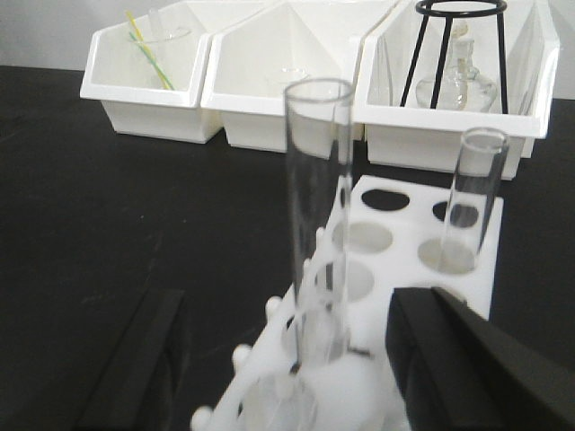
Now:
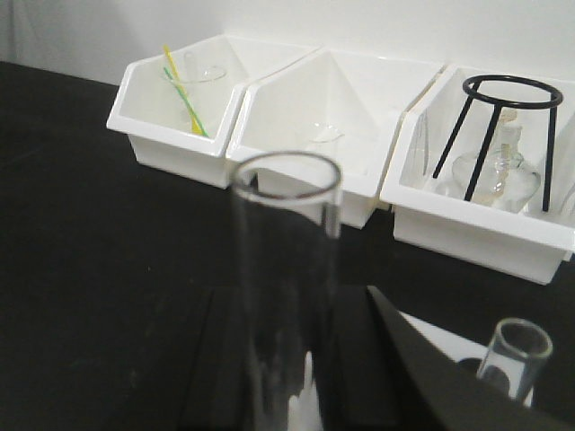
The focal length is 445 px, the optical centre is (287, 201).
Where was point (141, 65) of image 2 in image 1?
[106, 33]
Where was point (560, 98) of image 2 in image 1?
[504, 5]
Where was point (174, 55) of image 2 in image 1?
[138, 21]
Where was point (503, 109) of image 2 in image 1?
[454, 22]
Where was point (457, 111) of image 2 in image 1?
[414, 41]
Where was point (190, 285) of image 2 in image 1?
[183, 223]
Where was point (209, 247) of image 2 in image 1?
[197, 190]
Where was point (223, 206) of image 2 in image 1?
[205, 158]
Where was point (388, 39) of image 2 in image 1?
out of view
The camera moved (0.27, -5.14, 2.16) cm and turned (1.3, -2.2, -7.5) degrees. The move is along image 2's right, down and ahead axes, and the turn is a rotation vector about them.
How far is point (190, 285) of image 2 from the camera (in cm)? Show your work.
In image 1: (183, 223)
Lens distortion: small
Corrected for the turn = (183, 223) rotated by (-1.3, 2.2, 7.5) degrees = (198, 220)
Parallax in y = 220 - 285 = -65 px
Pixels from centre = 220 - 201 = 19 px
Depth = (focal length * move down - pixels from centre * move ahead) / parallax = (445 * (-5.14) - 19 * 2.16) / (-65) = (-2287.3 - 41.04) / (-65) = -2328.34 / (-65) = 35.8 cm
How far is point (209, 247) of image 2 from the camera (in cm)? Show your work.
In image 1: (197, 190)
Lens distortion: small
Corrected for the turn = (197, 190) rotated by (-1.3, 2.2, 7.5) degrees = (216, 190)
Parallax in y = 190 - 247 = -57 px
Pixels from centre = 190 - 201 = -11 px
Depth = (focal length * move down - pixels from centre * move ahead) / parallax = (445 * (-5.14) - (-11) * 2.16) / (-57) = (-2287.3 - (-23.76)) / (-57) = -2263.54 / (-57) = 39.7 cm
